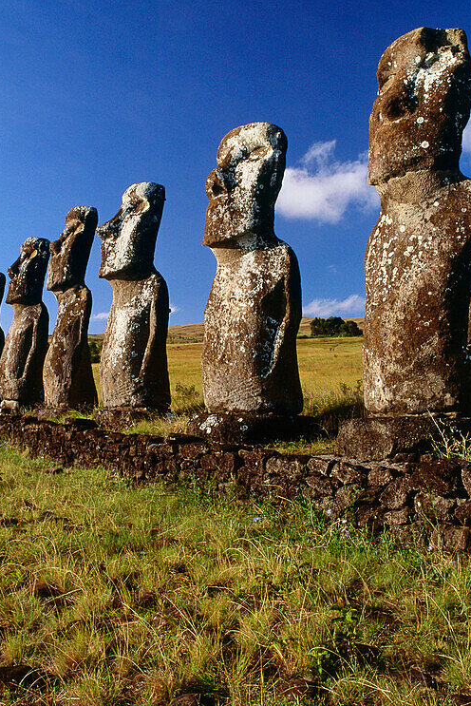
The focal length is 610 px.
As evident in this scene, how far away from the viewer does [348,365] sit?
81.6 ft

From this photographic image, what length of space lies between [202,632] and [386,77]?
5750 millimetres

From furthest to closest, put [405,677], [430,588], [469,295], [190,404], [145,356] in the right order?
1. [190,404]
2. [145,356]
3. [469,295]
4. [430,588]
5. [405,677]

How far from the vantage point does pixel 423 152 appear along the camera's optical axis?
6055 mm

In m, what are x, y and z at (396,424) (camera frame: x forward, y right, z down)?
(5.63, 1.44, 0.62)

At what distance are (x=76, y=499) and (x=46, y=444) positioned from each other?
333 cm

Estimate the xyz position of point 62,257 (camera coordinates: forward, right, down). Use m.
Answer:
(13.07, -3.81, -2.09)

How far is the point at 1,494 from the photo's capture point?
24.3 ft

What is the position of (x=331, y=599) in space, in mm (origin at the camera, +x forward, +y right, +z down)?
(4019, 598, 1527)

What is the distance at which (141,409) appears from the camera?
33.9 feet

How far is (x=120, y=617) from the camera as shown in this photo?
4.11m

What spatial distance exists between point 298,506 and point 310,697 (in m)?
2.43

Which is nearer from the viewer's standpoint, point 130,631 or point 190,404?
point 130,631

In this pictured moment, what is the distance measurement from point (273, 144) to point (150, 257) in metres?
3.76

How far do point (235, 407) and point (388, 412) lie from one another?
2.19 metres

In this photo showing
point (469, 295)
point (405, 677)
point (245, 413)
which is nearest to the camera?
point (405, 677)

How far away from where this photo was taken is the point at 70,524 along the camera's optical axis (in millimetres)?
6033

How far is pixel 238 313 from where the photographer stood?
7.86m

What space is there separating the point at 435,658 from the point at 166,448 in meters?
4.41

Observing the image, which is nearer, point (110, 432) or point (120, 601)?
point (120, 601)

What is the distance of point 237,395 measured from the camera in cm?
776

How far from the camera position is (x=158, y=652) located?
3565 millimetres

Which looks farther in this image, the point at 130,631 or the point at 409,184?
the point at 409,184
